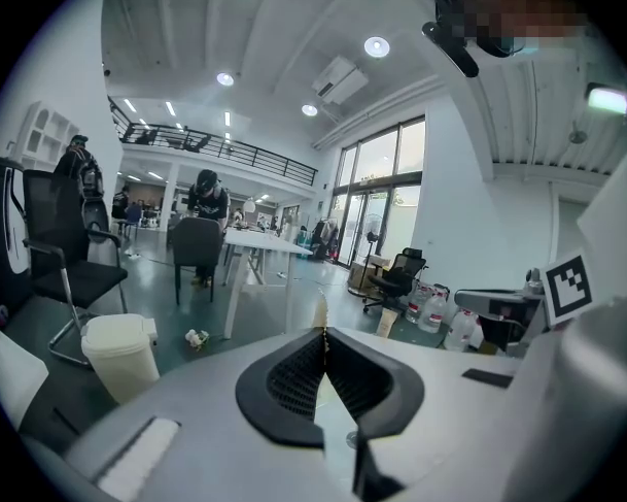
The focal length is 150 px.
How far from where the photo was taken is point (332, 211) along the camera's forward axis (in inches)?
212.60

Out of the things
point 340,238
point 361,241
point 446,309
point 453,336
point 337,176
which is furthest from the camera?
point 337,176

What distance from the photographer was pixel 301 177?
5.90m

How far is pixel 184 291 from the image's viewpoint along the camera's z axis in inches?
54.26

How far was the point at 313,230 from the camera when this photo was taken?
5623 millimetres

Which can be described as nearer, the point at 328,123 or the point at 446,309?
the point at 446,309

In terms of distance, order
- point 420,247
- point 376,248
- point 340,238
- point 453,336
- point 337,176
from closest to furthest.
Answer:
point 453,336
point 420,247
point 376,248
point 340,238
point 337,176

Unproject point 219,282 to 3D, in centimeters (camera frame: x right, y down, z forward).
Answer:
(-121.3, 41.1, 183.1)

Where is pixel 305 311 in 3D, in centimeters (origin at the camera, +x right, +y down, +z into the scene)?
(-9.4, 67.6, 166.1)

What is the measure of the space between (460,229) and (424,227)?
0.63 metres

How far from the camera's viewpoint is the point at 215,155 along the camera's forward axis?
4.58 m

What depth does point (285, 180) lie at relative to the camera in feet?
17.75

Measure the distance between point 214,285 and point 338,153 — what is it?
5.74 metres

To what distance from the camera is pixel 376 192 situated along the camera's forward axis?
150.48 inches

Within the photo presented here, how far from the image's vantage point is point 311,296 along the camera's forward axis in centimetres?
213.0

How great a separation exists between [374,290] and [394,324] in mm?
1095

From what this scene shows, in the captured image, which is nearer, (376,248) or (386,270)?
(386,270)

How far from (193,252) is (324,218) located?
465.8 centimetres

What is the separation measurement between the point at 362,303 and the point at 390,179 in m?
3.01

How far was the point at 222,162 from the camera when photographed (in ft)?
14.12

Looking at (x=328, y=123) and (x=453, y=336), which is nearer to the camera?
(x=453, y=336)

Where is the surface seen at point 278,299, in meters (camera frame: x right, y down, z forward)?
(-0.427, 0.588, 1.825)

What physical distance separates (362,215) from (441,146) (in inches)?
99.00
